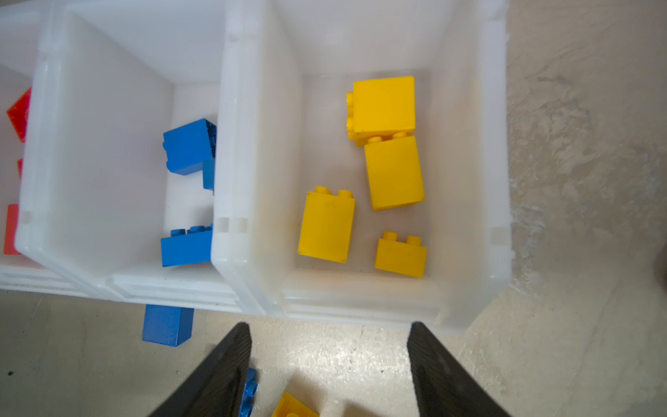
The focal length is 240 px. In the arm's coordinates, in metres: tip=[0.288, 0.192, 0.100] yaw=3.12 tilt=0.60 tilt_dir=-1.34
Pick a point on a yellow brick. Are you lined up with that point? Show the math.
Yellow brick: at (401, 258)
Going straight down, the gripper lands at: (340, 306)
Gap right in the picture ≈ 0.038 m
Gap up in the picture ≈ 0.024 m
Picture right, in the arm's axes = (cos(yaw), sin(yaw)) = (cos(3.12), sin(3.12)) = (-1.000, 0.022)
Picture up, in the arm's axes = (-sin(yaw), cos(yaw)) = (-0.022, -1.000)
Move = gap right · picture right + gap up · picture up = 0.038 · (-1.000, 0.022) + 0.024 · (-0.022, -1.000) = (-0.039, -0.023) m
New position = tip + move = (0.288, 0.192) + (-0.039, -0.023) = (0.249, 0.169) m
Length of the move = √((-0.039)² + (-0.023)²) = 0.045 m
Lined up (within 0.02 m)? 0.045 ≥ 0.02, so no
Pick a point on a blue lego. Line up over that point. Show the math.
Blue lego: at (167, 322)
Going straight down, the gripper lands at: (340, 306)
Gap right in the picture ≈ -0.141 m
Gap up in the picture ≈ -0.025 m
Picture right, in the arm's axes = (cos(yaw), sin(yaw)) = (cos(3.12), sin(3.12)) = (-1.000, 0.022)
Picture up, in the arm's axes = (-sin(yaw), cos(yaw)) = (-0.022, -1.000)
Move = gap right · picture right + gap up · picture up = -0.141 · (-1.000, 0.022) + (-0.025) · (-0.022, -1.000) = (0.142, 0.022) m
New position = tip + move = (0.288, 0.192) + (0.142, 0.022) = (0.430, 0.214) m
Length of the move = √(0.142² + 0.022²) = 0.144 m
Lined up already (within 0.02 m)? 0.144 ≥ 0.02, so no
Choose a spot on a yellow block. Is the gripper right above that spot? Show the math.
Yellow block: at (380, 100)
Going straight down, the gripper lands at: (340, 306)
Gap right in the picture ≈ 0.027 m
Gap up in the picture ≈ 0.118 m
Picture right, in the arm's axes = (cos(yaw), sin(yaw)) = (cos(3.12), sin(3.12)) = (-1.000, 0.022)
Picture up, in the arm's axes = (-sin(yaw), cos(yaw)) = (-0.022, -1.000)
Move = gap right · picture right + gap up · picture up = 0.027 · (-1.000, 0.022) + 0.118 · (-0.022, -1.000) = (-0.030, -0.117) m
New position = tip + move = (0.288, 0.192) + (-0.030, -0.117) = (0.258, 0.075) m
Length of the move = √((-0.030)² + (-0.117)²) = 0.121 m
Lined up (within 0.02 m)? 0.121 ≥ 0.02, so no
